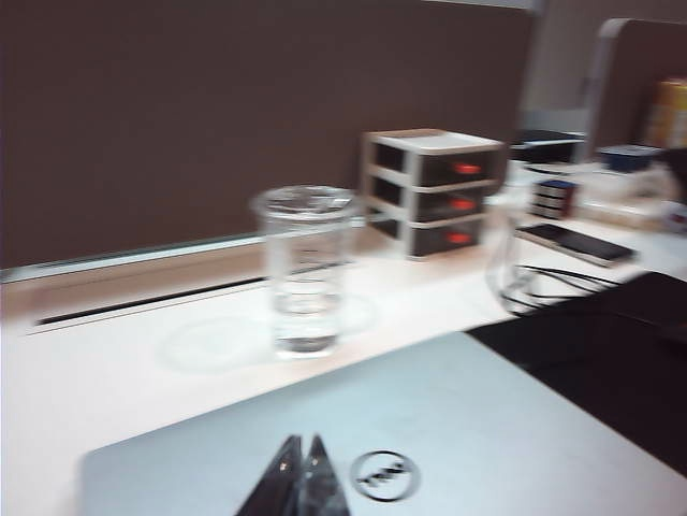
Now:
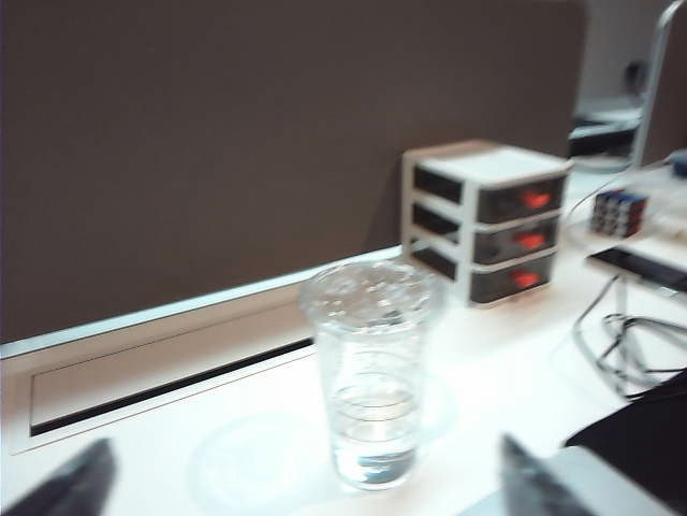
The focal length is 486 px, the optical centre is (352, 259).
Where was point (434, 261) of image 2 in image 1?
[385, 226]
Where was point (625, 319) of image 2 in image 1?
[533, 268]
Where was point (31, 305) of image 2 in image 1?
[42, 234]
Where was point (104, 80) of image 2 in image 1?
[114, 51]
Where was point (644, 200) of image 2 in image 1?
[575, 187]
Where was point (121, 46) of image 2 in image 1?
[129, 26]
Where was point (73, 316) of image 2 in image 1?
[76, 247]
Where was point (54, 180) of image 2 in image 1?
[69, 129]
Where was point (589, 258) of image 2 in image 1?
[519, 231]
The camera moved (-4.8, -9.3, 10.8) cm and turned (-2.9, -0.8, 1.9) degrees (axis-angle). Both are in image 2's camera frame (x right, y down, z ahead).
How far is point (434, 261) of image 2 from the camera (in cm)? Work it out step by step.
Match in image 1: (385, 226)
Lens distortion: small
With the camera's turn undone = (385, 226) rotated by (2.9, 0.8, -1.9) degrees = (390, 200)
Disparity in y = 200 − 261 = -61 px
Pixels from centre = 200 − 259 = -59 px
Depth = (focal length × move down − pixels from centre × move ahead) / disparity = (486 × (-9.3) − (-59) × 10.8) / (-61) = (-4519.8 − (-637.2)) / (-61) = -3882.6 / (-61) = 63.6 cm
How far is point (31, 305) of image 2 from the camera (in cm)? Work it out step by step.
Match in image 1: (42, 234)
Lens distortion: small
With the camera's turn undone = (42, 234) rotated by (2.9, 0.8, -1.9) degrees = (49, 220)
Disparity in y = 220 − 305 = -85 px
Pixels from centre = 220 − 259 = -39 px
Depth = (focal length × move down − pixels from centre × move ahead) / disparity = (486 × (-9.3) − (-39) × 10.8) / (-85) = (-4519.8 − (-421.2)) / (-85) = -4098.6 / (-85) = 48.2 cm
